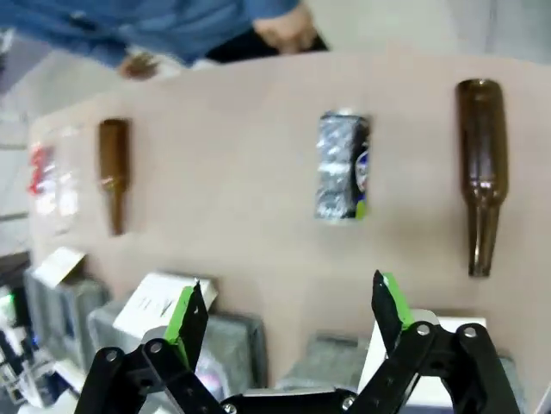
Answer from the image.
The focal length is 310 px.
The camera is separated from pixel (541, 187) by 0.234 m.
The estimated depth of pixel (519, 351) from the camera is 0.242 m.
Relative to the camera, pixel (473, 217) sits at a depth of 0.248 m.
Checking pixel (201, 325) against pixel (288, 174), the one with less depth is pixel (201, 325).
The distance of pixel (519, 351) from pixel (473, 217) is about 0.171 m.
